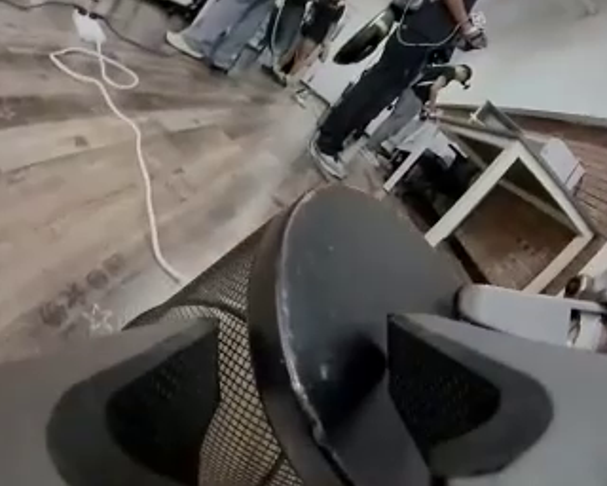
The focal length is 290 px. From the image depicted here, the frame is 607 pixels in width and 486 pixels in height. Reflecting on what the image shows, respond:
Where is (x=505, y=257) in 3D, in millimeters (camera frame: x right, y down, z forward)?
(1355, 152, 1731)

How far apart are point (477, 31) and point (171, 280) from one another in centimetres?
176.2

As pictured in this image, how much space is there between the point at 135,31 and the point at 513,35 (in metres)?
4.95

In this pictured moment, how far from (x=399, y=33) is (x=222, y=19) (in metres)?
1.07

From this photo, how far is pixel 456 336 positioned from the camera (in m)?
0.09

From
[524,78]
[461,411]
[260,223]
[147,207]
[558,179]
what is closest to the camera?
[461,411]

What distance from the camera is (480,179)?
1.16 metres

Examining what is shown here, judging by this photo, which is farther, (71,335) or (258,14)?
(258,14)

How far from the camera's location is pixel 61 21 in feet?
2.05

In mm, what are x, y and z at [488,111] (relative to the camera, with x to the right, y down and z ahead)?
(1271, -837, 1588)

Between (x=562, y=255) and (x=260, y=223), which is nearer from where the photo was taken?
(x=260, y=223)

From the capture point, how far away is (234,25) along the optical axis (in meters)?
1.43

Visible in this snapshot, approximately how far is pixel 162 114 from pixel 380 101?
114.5 cm

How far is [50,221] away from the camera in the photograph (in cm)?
32.7

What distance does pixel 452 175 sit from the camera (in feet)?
7.81

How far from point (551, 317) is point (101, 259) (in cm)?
47.5

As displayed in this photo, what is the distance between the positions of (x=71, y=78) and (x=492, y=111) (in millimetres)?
2215

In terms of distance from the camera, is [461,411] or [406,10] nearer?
[461,411]

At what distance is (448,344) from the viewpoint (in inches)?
3.42

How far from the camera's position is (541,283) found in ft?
4.42

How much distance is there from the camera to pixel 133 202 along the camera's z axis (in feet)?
1.53

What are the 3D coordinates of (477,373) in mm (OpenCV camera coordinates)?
(46, 38, 72)

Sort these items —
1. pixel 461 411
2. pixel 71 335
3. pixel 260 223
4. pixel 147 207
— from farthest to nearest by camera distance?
pixel 260 223 > pixel 147 207 > pixel 71 335 > pixel 461 411
